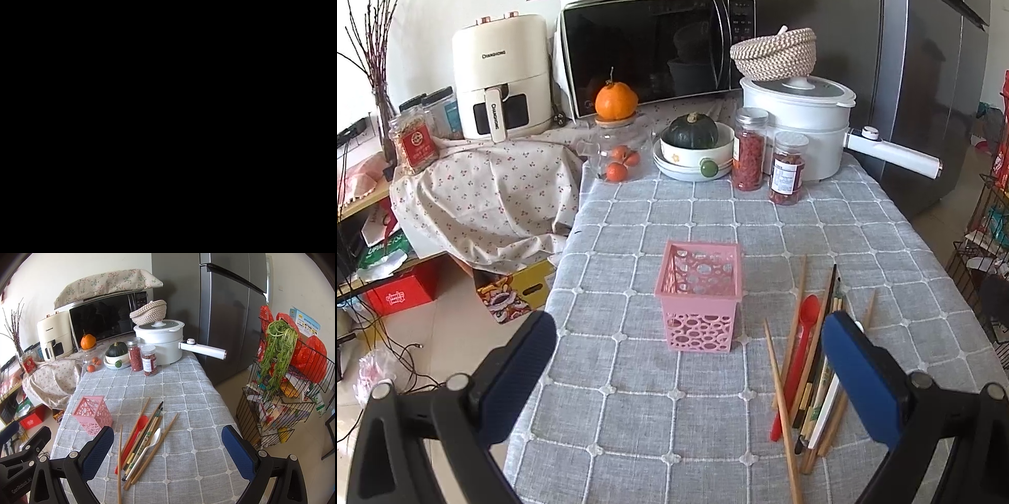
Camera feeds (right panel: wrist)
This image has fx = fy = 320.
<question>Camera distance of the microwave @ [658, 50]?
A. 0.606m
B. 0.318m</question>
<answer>A</answer>
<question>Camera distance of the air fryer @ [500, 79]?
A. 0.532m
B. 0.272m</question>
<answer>A</answer>
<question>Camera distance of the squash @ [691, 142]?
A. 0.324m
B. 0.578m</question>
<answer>B</answer>
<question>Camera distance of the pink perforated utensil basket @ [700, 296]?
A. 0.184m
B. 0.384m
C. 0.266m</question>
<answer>C</answer>
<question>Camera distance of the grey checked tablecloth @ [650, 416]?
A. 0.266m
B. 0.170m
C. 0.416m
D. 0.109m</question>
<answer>A</answer>
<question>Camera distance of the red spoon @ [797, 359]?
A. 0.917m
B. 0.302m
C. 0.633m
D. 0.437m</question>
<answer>B</answer>
